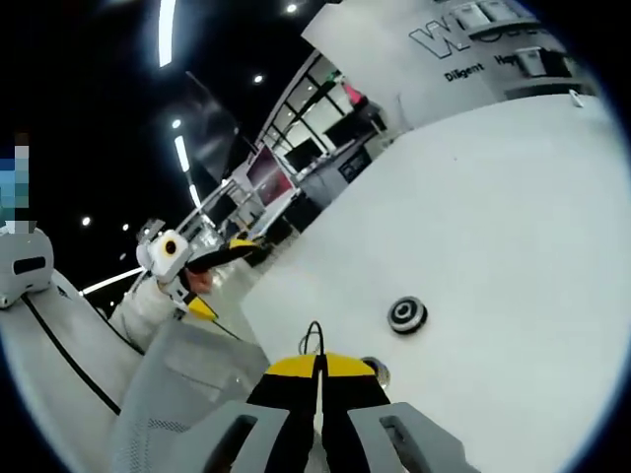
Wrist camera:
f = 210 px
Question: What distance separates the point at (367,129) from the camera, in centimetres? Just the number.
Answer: 243.9

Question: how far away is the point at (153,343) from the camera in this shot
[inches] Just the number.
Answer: 9.2

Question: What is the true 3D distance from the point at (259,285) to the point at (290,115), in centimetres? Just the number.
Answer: 443.1

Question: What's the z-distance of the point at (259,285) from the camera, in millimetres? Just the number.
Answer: 628

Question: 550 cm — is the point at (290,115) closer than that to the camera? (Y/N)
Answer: Y

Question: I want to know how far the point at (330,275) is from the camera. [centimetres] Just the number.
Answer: 39.8

